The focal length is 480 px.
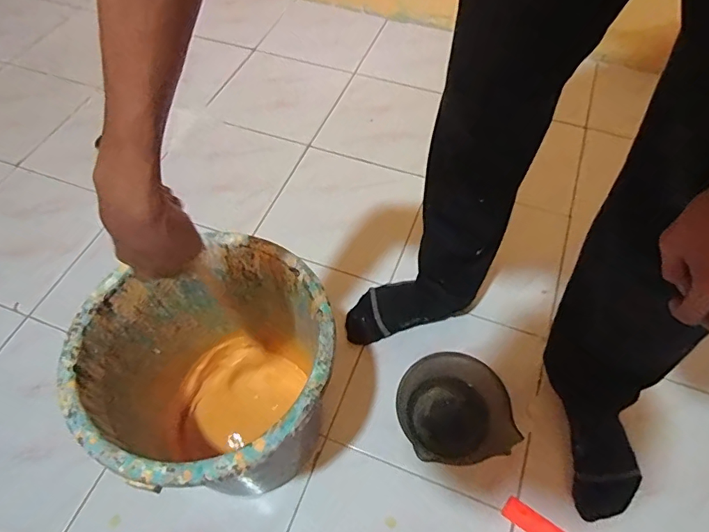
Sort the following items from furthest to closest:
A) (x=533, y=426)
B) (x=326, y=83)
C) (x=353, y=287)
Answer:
(x=326, y=83), (x=353, y=287), (x=533, y=426)

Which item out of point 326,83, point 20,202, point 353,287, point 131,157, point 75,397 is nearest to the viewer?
point 131,157

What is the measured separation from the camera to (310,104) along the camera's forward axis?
1211mm

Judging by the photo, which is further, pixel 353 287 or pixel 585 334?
pixel 353 287

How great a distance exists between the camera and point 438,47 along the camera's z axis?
132.8 cm

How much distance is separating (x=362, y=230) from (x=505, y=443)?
1.643 feet

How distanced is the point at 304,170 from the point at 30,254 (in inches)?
23.04

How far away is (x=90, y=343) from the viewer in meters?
0.535

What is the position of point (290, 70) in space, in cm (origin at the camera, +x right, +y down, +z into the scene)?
(-17.4, -53.2, 130.1)

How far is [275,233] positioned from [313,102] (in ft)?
1.362

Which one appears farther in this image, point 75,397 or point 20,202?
point 20,202

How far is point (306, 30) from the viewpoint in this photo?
1480mm

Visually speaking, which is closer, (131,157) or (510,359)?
(131,157)

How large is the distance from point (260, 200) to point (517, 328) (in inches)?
23.07

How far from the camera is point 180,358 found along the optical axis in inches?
28.14

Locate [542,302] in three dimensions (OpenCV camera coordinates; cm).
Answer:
(35.2, 6.9, 89.6)

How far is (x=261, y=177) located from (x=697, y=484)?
969mm

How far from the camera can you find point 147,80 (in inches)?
11.40

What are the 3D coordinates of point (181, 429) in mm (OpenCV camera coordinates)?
(-270, 255, 744)

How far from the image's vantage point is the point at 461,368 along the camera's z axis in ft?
2.522

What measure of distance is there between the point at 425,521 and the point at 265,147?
833 millimetres

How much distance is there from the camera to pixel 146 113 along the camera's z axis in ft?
0.974

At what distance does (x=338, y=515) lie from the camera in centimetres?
71.0
